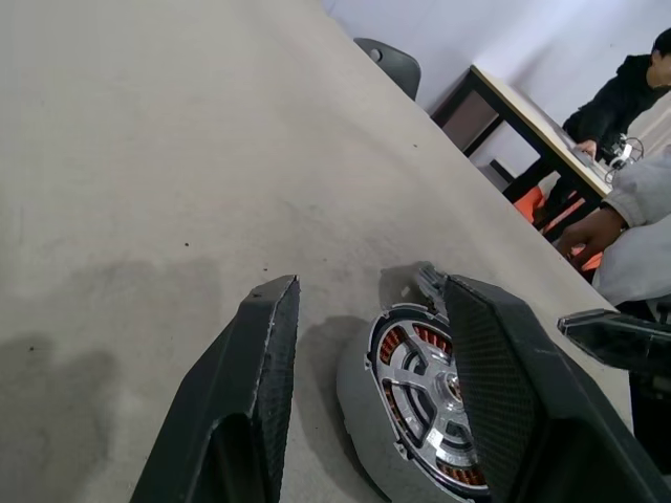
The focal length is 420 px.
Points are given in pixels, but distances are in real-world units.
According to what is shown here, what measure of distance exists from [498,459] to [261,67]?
372mm

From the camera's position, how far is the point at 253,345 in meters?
0.072

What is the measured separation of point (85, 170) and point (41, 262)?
0.055 meters

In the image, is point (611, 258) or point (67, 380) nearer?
point (67, 380)

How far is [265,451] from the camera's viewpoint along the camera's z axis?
67 mm

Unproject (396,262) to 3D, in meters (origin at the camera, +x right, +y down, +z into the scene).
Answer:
(0.043, 0.004, 0.290)

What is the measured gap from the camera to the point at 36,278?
0.140 meters

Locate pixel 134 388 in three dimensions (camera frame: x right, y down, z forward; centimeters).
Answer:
(-6.6, 4.3, 13.5)

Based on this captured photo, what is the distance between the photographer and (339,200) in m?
0.297

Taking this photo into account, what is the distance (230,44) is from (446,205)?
0.254 metres

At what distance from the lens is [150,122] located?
228mm

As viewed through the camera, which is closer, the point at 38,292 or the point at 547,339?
the point at 547,339

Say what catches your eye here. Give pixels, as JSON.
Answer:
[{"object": "person", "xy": [629, 73]}]

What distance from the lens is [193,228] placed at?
0.197 m

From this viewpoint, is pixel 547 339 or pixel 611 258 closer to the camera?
pixel 547 339

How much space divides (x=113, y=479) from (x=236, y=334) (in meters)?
0.078

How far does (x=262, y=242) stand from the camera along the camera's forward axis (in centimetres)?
22.0

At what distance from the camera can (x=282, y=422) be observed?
0.081 metres
